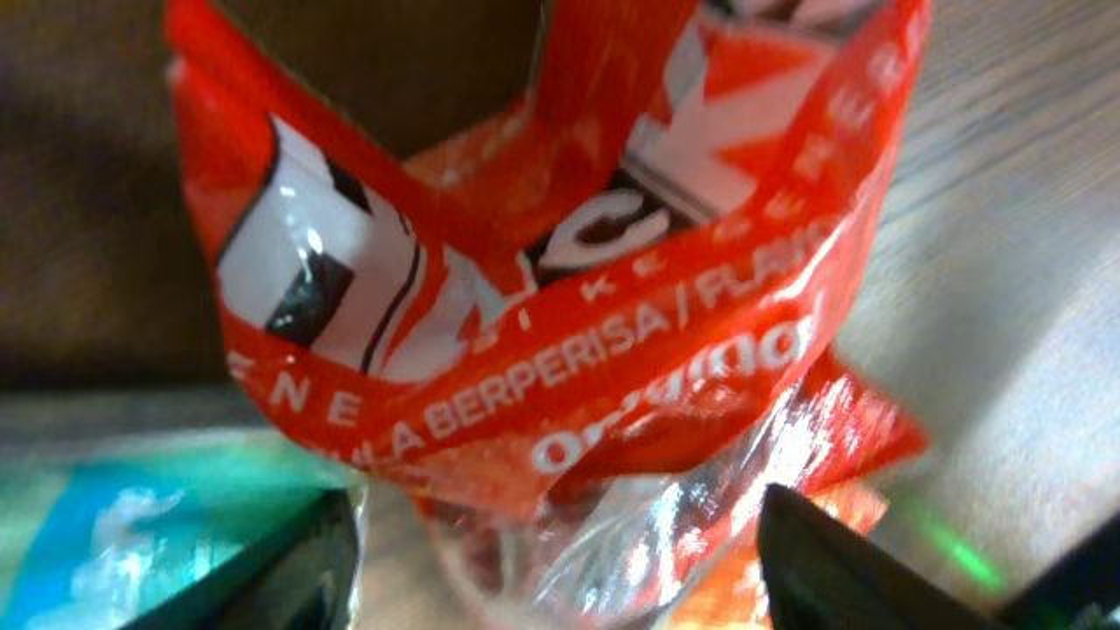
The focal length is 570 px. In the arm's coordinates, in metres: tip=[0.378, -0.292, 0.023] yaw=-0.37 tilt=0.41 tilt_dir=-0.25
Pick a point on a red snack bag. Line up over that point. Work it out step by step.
Red snack bag: at (550, 294)
Going straight down, the gripper lands at: (499, 418)
Offset right in the image ≈ -0.005 m, after correcting for the viewing angle (in raw pixels, the point is right of the landing spot)
Offset up in the image ≈ 0.044 m
Image right, in the arm's axes = (cos(yaw), sin(yaw)) = (cos(-0.37), sin(-0.37)) = (0.932, -0.362)
Image up, in the arm's axes = (-sin(yaw), cos(yaw)) = (0.362, 0.932)
Move = offset right × image right + offset up × image up = -0.005 × (0.932, -0.362) + 0.044 × (0.362, 0.932) = (0.011, 0.043) m
New position = tip + move = (0.378, -0.292) + (0.011, 0.043) = (0.389, -0.249) m
Distance to move = √(0.011² + 0.043²) = 0.044 m
Lined up to begin with (within 0.02 m)? 0.044 ≥ 0.02, so no
